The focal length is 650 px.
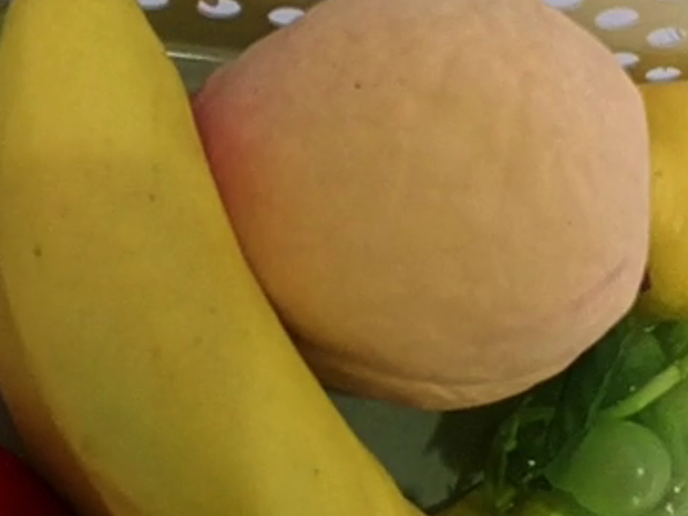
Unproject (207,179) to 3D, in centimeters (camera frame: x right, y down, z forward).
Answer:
(-1.7, -1.0, 7.8)

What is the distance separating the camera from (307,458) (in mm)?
70

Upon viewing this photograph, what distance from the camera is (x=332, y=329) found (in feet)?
0.28

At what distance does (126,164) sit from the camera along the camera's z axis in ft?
0.23

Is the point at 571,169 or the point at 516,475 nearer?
the point at 571,169

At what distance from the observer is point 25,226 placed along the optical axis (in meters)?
0.07

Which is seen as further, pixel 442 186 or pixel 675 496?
pixel 675 496

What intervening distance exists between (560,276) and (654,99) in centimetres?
6.3

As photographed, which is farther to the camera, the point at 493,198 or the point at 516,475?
the point at 516,475

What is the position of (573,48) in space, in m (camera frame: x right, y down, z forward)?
(0.032, -0.030, 0.084)

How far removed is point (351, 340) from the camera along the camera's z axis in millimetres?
86

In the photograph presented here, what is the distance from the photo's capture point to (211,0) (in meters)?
0.11

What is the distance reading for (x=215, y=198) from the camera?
77 mm

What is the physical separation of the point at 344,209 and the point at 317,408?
0.03m

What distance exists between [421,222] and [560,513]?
0.241 feet

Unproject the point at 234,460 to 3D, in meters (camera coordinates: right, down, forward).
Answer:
(-0.012, 0.022, 0.066)

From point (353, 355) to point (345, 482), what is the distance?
21 mm

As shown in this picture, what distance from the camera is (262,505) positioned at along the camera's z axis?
0.218ft

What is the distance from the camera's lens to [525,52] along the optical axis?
0.08 meters
